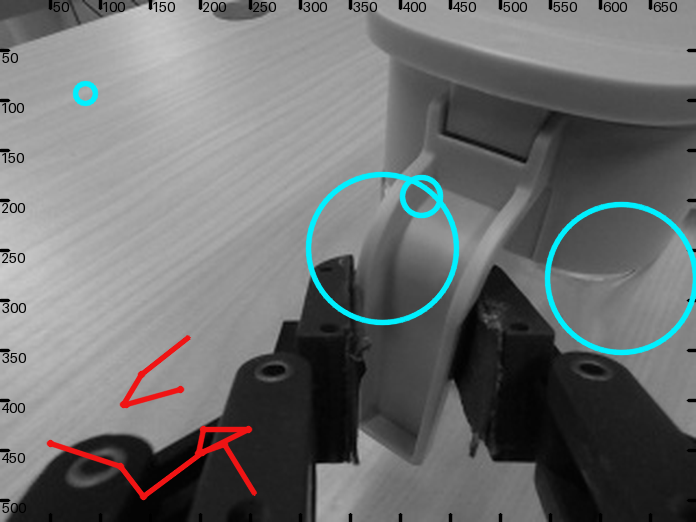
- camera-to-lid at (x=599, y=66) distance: 6.4 centimeters.
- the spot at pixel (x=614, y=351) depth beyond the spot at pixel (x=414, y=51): 8.8 centimeters.
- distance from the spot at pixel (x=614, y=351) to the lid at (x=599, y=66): 12.7 centimeters.
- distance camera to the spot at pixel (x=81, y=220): 21.8 centimeters.
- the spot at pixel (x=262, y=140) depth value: 26.1 centimeters.
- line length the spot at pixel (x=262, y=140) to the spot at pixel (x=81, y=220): 9.8 centimeters.
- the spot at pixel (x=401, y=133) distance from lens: 9.2 centimeters.
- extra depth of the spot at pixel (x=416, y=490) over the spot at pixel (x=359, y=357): 5.1 centimeters.
